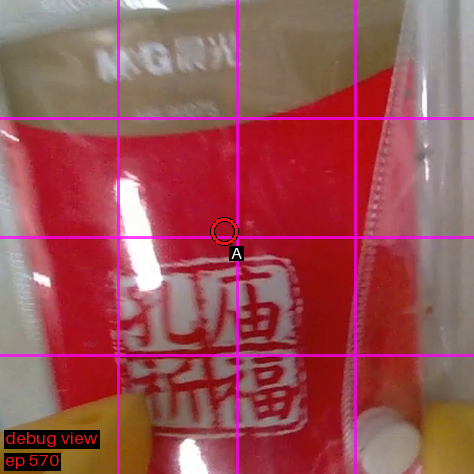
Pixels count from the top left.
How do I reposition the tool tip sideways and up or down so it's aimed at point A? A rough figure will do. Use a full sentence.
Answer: The horizontal and vertical correction to target point A is 1 centimetre left and 4 centimetres up.
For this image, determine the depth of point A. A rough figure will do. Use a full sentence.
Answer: Point A has a depth from the camera of 8 centimetres.
